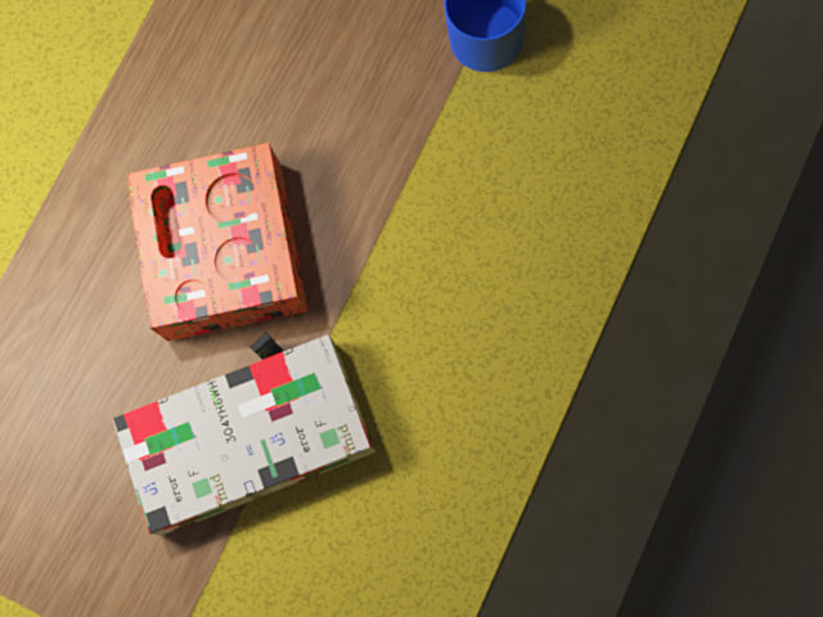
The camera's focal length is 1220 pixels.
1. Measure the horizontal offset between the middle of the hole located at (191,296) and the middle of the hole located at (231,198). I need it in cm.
9.5
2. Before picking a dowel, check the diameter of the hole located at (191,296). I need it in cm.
3.1
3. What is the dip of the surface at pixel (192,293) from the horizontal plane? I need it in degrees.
0
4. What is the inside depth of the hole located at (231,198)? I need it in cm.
0.6
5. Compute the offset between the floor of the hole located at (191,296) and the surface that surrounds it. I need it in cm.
0.4
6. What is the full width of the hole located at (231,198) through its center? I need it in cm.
4.8
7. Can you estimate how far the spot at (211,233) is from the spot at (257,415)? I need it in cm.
16.8
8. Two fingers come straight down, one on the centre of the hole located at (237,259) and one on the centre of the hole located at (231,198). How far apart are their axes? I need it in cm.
5.8
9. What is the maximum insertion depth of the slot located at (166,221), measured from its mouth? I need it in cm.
3.4
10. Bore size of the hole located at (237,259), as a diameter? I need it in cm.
4.2
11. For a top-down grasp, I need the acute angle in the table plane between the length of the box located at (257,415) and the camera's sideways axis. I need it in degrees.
21
